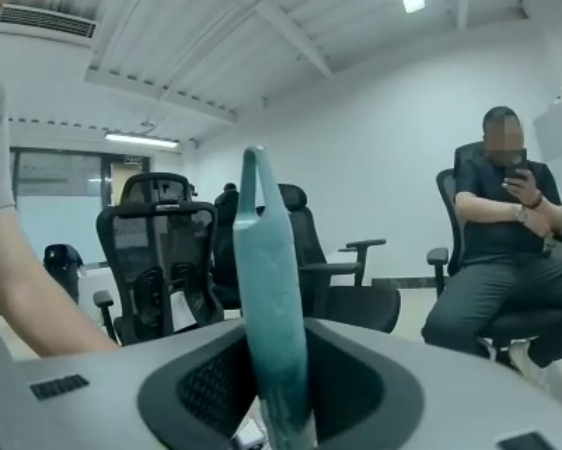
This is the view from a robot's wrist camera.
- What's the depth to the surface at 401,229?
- Estimated at 81.3 in.
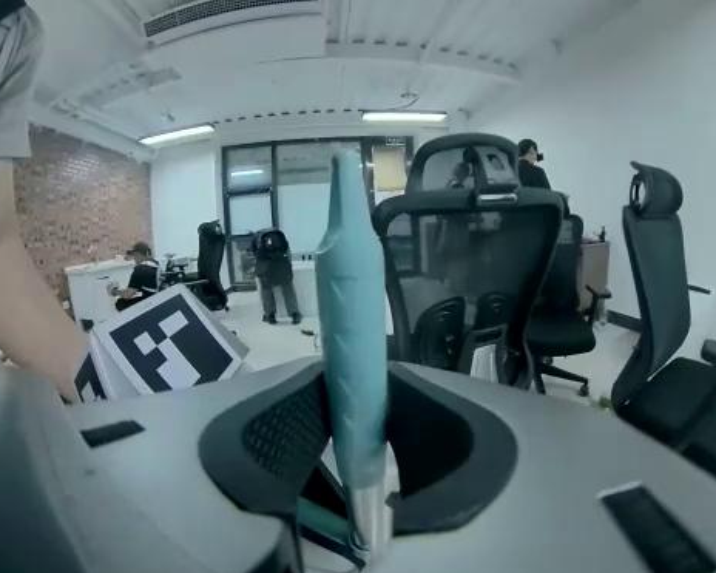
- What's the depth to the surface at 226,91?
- Estimated at 81.3 in.
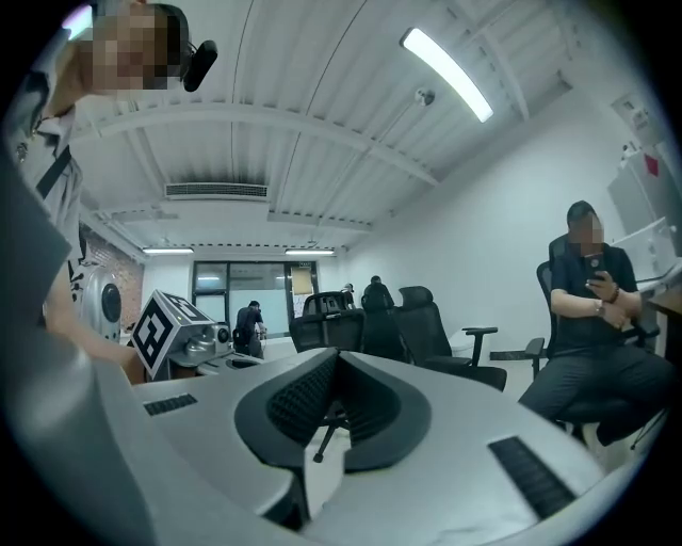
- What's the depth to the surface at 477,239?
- Estimated at 67.2 in.
